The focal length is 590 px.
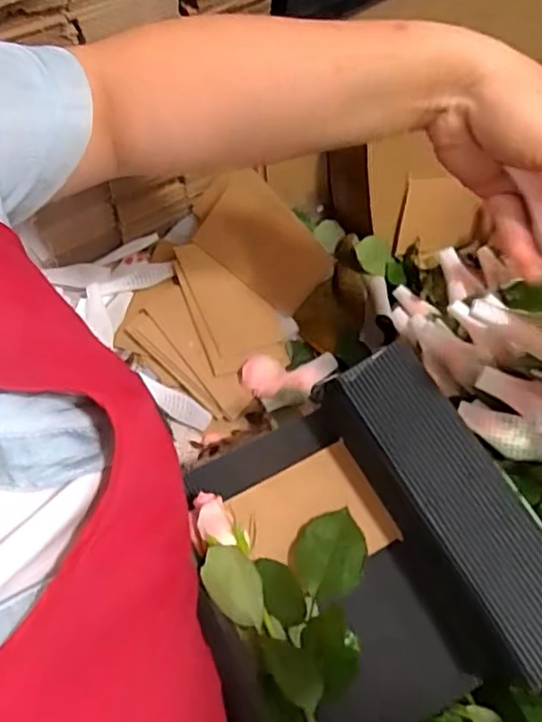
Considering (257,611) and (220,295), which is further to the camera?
(220,295)

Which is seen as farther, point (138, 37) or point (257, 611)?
point (257, 611)

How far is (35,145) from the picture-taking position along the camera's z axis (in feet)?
0.881

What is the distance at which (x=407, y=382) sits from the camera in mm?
426

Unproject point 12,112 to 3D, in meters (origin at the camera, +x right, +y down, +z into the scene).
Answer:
(-0.121, -0.117, 0.255)

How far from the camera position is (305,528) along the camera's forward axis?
0.454 m

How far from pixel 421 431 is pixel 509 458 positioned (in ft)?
0.290

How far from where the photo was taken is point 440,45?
0.307 m

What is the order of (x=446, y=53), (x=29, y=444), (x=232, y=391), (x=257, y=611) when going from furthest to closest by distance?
(x=232, y=391), (x=257, y=611), (x=446, y=53), (x=29, y=444)

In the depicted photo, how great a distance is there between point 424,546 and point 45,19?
47.0cm

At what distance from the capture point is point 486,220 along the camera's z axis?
694 mm

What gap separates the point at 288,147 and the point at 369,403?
7.39 inches

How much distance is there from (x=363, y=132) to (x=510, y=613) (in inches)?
11.86

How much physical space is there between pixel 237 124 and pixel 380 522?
305 mm

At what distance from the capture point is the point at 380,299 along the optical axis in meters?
0.648

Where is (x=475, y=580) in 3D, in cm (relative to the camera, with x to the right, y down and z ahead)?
(12.5, 13.5, 40.2)

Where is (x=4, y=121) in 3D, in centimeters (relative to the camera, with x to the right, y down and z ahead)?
(-12.2, -11.0, 25.0)

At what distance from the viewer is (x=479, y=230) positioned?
707 millimetres

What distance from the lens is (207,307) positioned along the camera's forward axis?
25.08 inches

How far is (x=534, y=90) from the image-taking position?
0.297 metres

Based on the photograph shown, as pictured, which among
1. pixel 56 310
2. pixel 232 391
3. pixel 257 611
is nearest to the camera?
pixel 56 310

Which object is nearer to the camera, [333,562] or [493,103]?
[493,103]

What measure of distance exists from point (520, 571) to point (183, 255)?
430 mm
